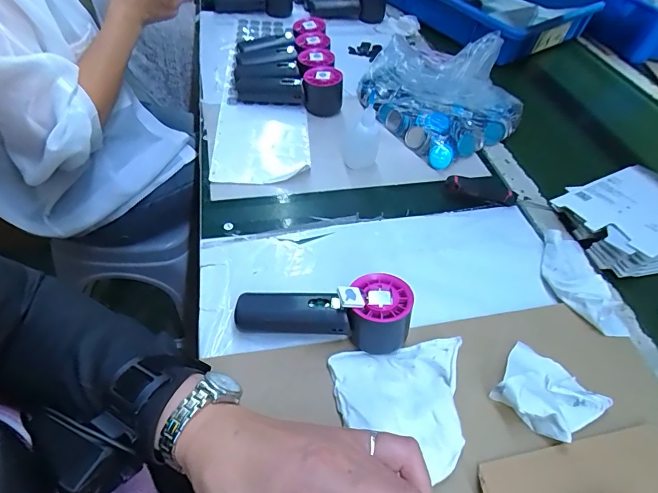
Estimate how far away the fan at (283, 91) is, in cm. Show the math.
Edge pixels: (237, 98), (342, 91)
True size ≈ 16.0 cm
Apparent size = sqrt((342 - 237)^2 + (98 - 91)^2) = 105 px
Focal length ≈ 410 px
Depth = focal length * true size / apparent size = 410 * 16.0 / 105 = 62.5 cm
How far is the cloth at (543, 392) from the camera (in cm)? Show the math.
Edge pixels: (508, 355), (600, 416)
True size ≈ 9.4 cm
Apparent size = sqrt((600 - 508)^2 + (416 - 355)^2) = 110 px
Depth = focal length * true size / apparent size = 410 * 9.4 / 110 = 35.0 cm
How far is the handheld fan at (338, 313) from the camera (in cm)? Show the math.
Edge pixels: (238, 297), (409, 327)
True size ≈ 15.8 cm
Apparent size = sqrt((409 - 238)^2 + (327 - 297)^2) = 174 px
Depth = focal length * true size / apparent size = 410 * 15.8 / 174 = 37.2 cm
